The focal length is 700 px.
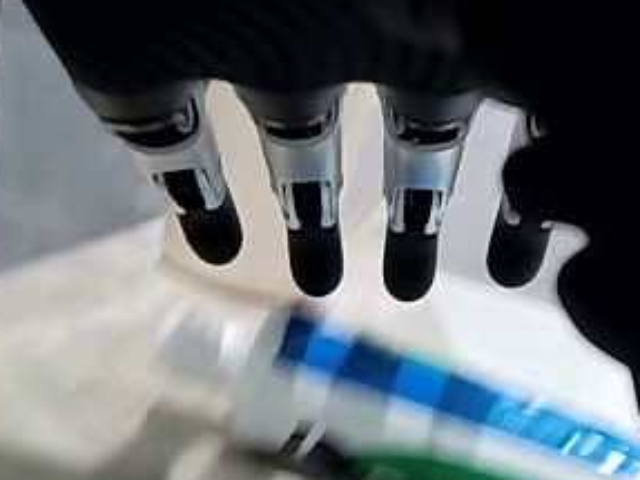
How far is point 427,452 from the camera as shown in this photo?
0.195 metres

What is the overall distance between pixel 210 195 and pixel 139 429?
0.081 metres

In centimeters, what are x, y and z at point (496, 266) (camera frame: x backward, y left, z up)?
(-16.4, -4.2, -0.6)

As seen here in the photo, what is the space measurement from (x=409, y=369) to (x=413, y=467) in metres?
0.030

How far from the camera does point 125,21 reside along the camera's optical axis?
86mm

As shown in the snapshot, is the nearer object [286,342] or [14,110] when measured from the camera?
[286,342]

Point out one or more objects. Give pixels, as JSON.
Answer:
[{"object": "tube", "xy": [433, 432]}]

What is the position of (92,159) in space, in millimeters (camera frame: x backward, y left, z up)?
(-651, 196, 65)

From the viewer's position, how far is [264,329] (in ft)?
0.686

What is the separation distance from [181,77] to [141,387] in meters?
0.149

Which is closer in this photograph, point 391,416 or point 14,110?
point 391,416

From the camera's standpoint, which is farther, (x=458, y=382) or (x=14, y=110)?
(x=14, y=110)

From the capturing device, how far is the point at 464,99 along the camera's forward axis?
0.372 ft

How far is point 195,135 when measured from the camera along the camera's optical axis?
13.8 centimetres

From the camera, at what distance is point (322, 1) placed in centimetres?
7.9

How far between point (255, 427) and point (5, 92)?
1.758ft

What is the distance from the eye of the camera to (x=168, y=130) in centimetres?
13.0

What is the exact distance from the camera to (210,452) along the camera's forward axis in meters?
0.198
